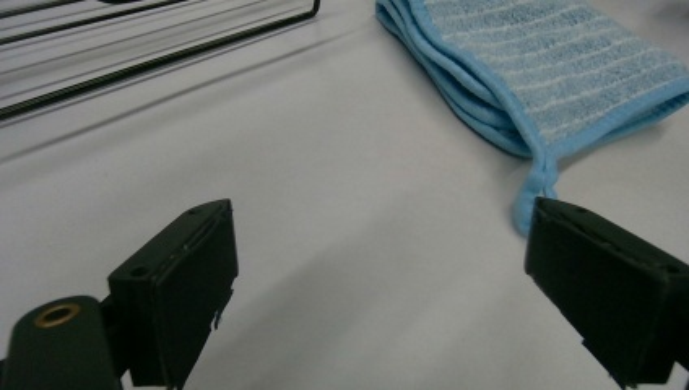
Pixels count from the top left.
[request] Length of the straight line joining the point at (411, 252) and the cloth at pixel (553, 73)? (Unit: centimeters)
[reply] 14.1 centimetres
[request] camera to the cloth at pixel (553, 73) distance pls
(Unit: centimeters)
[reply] 20.1 centimetres
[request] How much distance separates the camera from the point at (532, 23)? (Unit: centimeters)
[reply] 22.5 centimetres
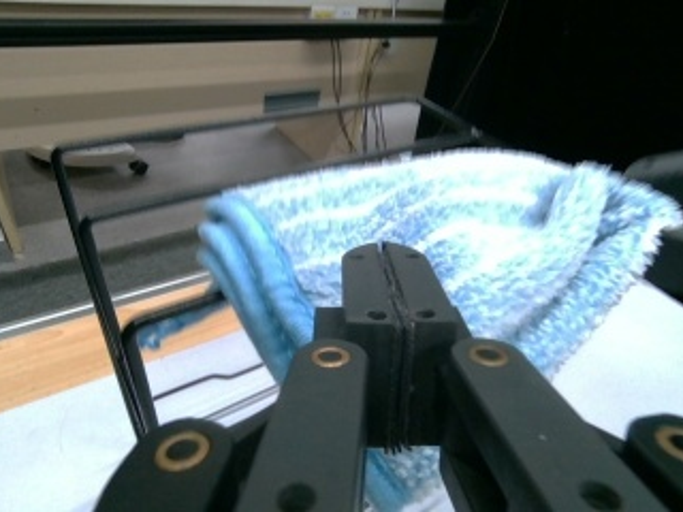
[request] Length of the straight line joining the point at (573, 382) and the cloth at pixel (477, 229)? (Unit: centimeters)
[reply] 42.8 centimetres
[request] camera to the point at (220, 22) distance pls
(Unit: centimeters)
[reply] 95.2 centimetres
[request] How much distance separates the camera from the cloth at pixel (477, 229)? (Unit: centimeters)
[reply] 12.1 centimetres
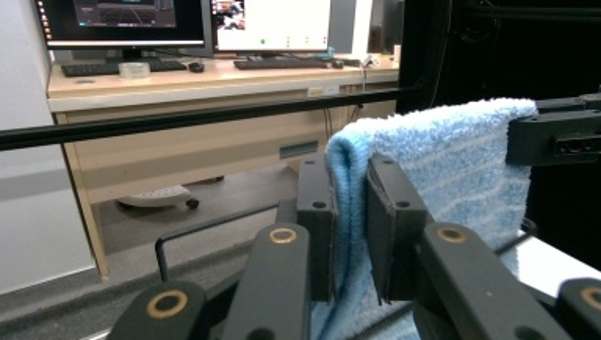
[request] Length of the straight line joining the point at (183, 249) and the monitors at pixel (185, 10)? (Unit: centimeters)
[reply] 104.8 centimetres
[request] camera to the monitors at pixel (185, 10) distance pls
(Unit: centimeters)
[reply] 147.2 centimetres
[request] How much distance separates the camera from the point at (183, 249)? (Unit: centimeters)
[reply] 149.9 centimetres
